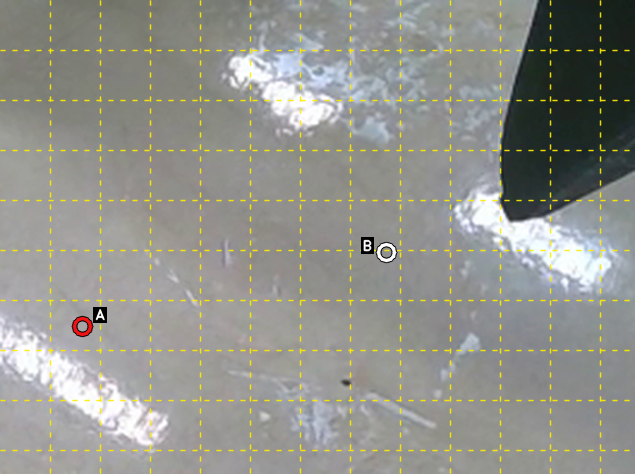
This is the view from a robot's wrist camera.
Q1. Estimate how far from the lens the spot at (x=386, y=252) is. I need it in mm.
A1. 333

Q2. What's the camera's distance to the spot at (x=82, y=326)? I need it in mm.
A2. 326

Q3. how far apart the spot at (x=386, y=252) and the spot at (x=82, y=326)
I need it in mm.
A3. 111

